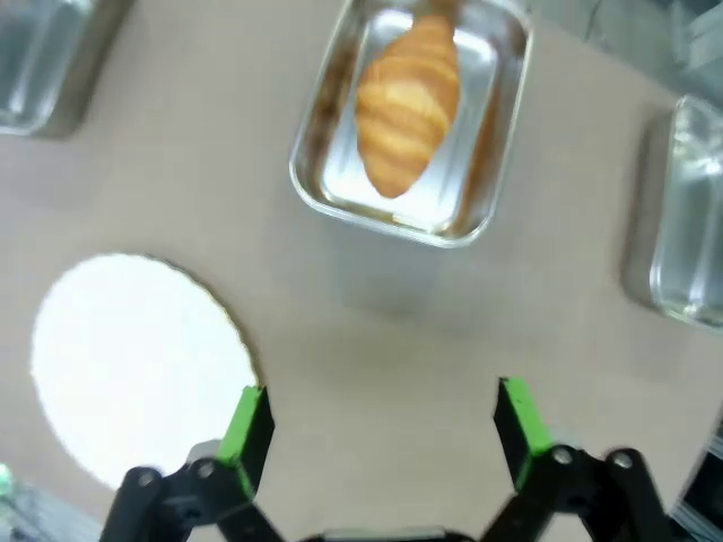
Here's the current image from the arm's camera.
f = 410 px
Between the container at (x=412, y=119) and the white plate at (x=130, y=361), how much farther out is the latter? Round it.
about 5 centimeters

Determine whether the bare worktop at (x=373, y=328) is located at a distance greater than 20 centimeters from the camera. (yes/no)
yes

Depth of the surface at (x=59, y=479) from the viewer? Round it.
about 31 centimeters

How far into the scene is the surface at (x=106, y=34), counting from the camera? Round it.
about 26 centimeters

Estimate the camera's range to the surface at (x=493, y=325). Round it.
about 30 centimeters

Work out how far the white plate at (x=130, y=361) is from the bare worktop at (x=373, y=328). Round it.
about 20 centimeters

